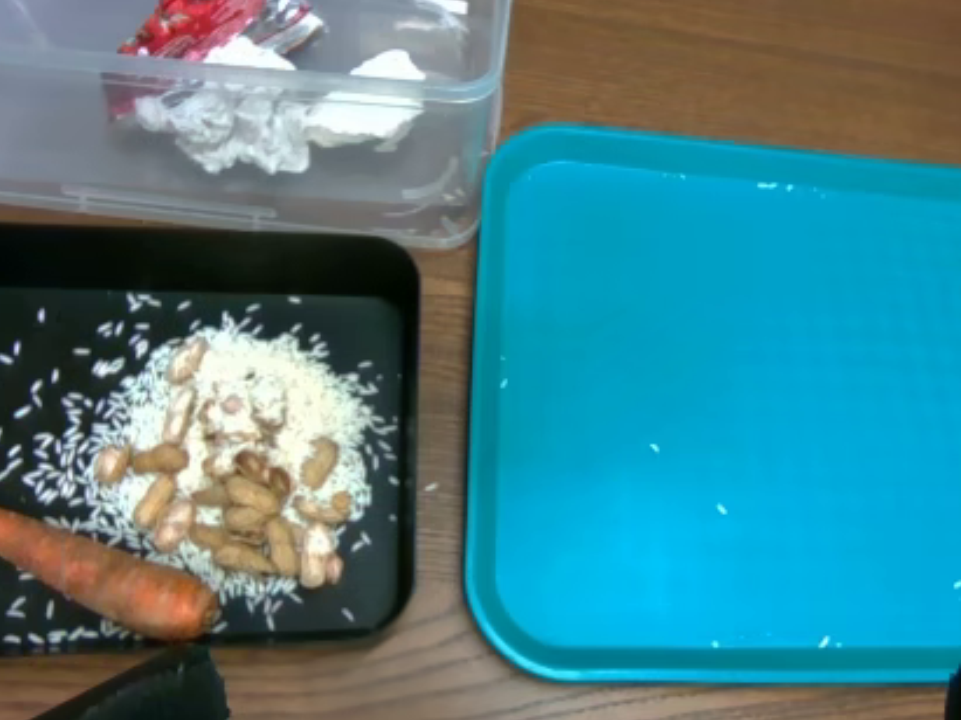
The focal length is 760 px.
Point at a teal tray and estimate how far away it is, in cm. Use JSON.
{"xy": [847, 473], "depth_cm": 39.8}
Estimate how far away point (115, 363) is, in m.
0.352
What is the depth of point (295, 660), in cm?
32.4
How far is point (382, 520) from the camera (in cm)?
34.8
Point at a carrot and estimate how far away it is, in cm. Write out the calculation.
Location: (129, 590)
Edge pixels: (66, 592), (84, 539)
Apparent span = sqrt((84 - 66)^2 + (592 - 539)^2) = 56 px
Actual span ≈ 2.1 cm
Depth = focal length * actual span / apparent span = 760 * 2.1 / 56 = 28.5 cm
